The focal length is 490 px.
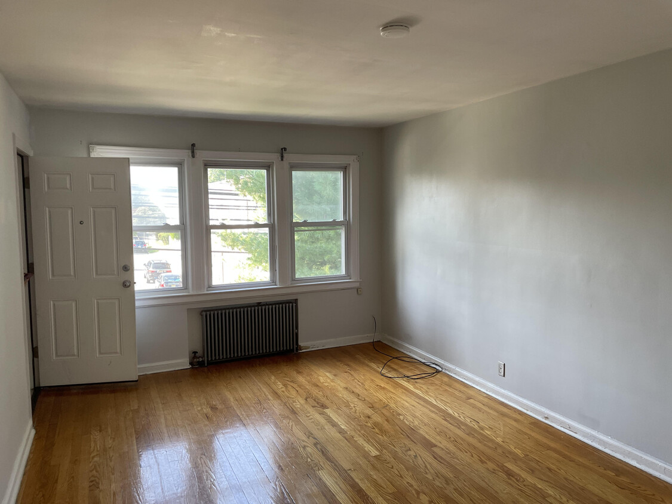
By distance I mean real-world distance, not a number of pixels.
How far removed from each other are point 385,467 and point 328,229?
2.94 meters

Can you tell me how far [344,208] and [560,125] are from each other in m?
2.58

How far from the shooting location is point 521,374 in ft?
12.2

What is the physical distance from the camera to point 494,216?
12.8ft

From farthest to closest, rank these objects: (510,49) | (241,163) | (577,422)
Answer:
1. (241,163)
2. (577,422)
3. (510,49)

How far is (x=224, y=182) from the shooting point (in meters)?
4.87

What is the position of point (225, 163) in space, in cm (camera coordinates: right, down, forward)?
(-110, -88, 484)

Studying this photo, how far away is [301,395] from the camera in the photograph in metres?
4.01

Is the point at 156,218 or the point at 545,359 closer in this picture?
the point at 545,359

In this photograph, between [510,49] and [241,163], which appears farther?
[241,163]

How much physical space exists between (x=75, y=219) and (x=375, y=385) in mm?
2897

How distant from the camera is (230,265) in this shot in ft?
16.2

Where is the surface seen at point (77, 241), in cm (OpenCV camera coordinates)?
(-216, -9, 407)

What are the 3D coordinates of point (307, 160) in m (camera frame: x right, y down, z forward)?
(-0.29, -0.96, 5.11)

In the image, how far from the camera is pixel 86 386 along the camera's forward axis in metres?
4.18

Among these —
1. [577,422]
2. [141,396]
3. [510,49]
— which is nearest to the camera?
[510,49]

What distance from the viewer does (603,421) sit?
10.1 ft

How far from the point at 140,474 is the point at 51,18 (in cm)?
241

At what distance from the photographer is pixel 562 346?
335 centimetres

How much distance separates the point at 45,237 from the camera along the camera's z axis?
397 centimetres

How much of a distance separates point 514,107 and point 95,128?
349cm

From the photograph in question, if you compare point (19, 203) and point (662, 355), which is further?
point (19, 203)

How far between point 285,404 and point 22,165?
2.84 meters
